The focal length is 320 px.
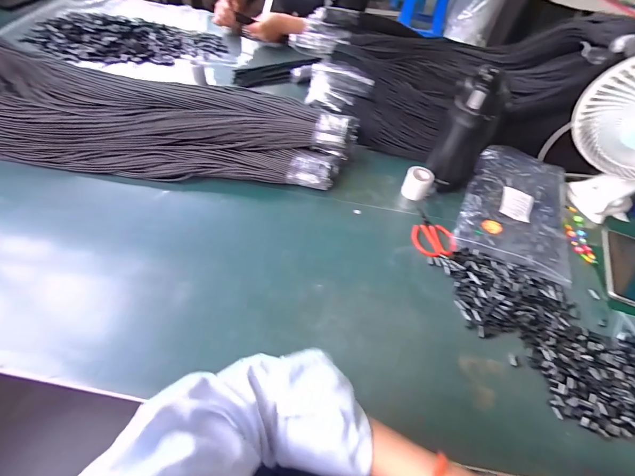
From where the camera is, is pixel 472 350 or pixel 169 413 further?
pixel 472 350

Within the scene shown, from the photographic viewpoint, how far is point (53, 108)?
23.59 inches

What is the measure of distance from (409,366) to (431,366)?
0.106 feet

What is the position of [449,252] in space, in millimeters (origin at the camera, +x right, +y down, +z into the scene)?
(242, 27, 582)

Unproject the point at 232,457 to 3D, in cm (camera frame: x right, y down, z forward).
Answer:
(-6.4, 16.4, 23.7)

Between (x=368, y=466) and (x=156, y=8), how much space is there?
4.418 ft

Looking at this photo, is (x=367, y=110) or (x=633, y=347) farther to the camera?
(x=367, y=110)

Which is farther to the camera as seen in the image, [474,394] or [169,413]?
[474,394]

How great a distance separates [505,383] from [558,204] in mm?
412

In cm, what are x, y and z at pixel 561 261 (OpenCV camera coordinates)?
(45.6, 4.3, 59.2)

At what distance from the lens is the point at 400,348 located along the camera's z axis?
18.63 inches

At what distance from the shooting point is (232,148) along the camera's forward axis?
649mm

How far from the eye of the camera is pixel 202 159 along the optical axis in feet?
2.09

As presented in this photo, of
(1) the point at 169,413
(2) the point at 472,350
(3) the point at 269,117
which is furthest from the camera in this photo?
(3) the point at 269,117

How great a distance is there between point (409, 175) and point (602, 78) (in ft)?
1.14

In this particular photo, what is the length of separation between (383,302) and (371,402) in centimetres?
14.7

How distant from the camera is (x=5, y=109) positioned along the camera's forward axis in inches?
25.36

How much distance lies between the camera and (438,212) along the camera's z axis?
0.66 metres

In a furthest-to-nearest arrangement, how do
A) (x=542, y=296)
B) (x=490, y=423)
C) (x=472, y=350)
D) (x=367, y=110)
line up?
(x=367, y=110) → (x=542, y=296) → (x=472, y=350) → (x=490, y=423)

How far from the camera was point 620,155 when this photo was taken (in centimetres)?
53.8

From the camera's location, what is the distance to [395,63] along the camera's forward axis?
0.71 m

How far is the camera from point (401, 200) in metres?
0.65

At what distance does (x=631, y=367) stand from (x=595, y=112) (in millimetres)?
430
